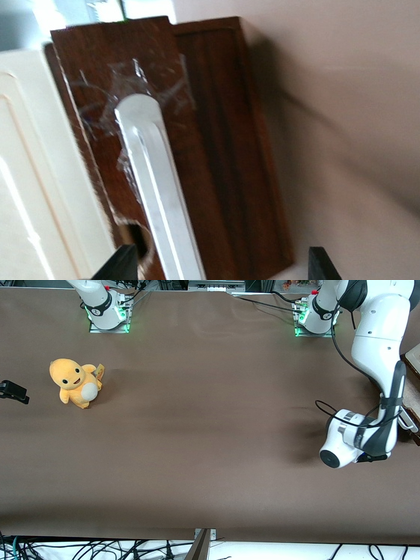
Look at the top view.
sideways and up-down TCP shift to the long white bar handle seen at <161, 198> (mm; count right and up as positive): -44, 7
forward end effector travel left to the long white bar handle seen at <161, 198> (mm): 41
